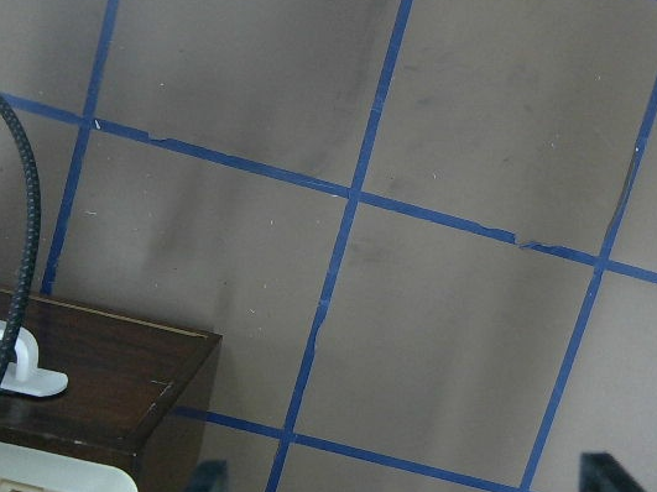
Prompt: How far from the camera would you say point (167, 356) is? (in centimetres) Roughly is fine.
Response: 45

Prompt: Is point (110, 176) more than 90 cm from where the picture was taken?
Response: Nope.

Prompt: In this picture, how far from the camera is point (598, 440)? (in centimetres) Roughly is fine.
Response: 54

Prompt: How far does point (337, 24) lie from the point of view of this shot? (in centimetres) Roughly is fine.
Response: 50

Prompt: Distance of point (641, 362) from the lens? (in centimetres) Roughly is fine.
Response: 53

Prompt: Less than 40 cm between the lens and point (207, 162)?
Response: Nope.

